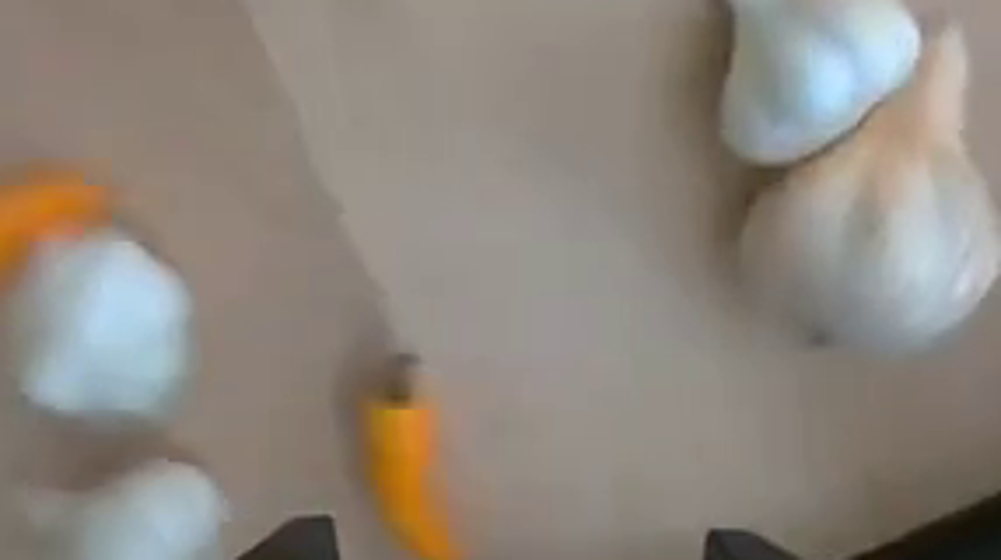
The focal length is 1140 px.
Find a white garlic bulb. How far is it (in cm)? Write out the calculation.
Pixel: (820, 40)
Edge pixels: (734, 54), (920, 50)
Size in the image = √((920 − 734)² + (54 − 50)²) = 186 px
Actual size ≈ 3.3 cm
Depth = focal length × actual size / size in the image = 1140 × 3.3 / 186 = 20.2 cm
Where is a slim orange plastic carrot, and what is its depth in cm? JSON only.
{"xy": [400, 414], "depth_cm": 23.7}
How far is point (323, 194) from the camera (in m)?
0.224
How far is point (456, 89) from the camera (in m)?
0.220
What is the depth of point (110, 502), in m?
0.228
